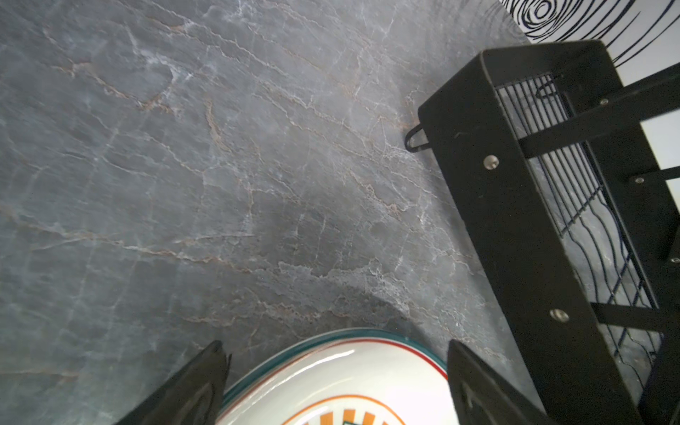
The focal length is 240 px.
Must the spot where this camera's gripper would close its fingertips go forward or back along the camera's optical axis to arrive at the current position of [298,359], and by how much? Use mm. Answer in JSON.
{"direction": "forward", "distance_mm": 19}

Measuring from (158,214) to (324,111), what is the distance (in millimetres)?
115

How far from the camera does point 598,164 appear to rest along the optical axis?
0.987ft

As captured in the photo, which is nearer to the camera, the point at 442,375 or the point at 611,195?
the point at 442,375

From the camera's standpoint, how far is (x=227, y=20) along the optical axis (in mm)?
148

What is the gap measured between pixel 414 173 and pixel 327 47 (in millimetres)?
112

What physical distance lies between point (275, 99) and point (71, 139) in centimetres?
9.8

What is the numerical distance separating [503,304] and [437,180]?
0.326 ft

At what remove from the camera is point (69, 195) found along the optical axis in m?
0.102

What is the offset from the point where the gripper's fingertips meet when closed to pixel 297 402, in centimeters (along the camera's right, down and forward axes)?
(-1.9, 3.4, 2.1)

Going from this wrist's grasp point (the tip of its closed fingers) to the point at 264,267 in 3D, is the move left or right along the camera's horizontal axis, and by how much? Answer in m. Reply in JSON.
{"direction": "left", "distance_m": 0.039}

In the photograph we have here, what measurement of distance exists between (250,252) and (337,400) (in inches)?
3.39

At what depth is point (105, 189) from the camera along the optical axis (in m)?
0.107

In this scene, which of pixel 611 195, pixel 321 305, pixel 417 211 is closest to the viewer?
pixel 321 305

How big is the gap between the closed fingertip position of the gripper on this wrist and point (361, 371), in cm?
4.7

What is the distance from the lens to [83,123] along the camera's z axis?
108 mm

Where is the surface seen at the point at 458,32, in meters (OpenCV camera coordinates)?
(0.137, -0.194, 0.269)

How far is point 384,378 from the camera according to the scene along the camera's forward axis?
5.32 inches

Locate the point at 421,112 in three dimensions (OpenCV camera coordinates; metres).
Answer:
(0.061, -0.070, 0.172)

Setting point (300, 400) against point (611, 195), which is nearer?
point (300, 400)

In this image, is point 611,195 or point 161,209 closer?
point 161,209

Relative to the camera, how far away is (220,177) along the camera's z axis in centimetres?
12.9

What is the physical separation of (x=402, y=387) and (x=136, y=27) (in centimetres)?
23.7

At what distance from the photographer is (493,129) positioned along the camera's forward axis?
138 mm

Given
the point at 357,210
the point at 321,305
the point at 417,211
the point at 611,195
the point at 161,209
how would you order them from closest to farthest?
the point at 161,209, the point at 321,305, the point at 357,210, the point at 417,211, the point at 611,195

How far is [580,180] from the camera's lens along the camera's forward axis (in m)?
0.295

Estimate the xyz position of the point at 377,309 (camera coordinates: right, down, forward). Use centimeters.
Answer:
(2.6, 5.7, 15.5)
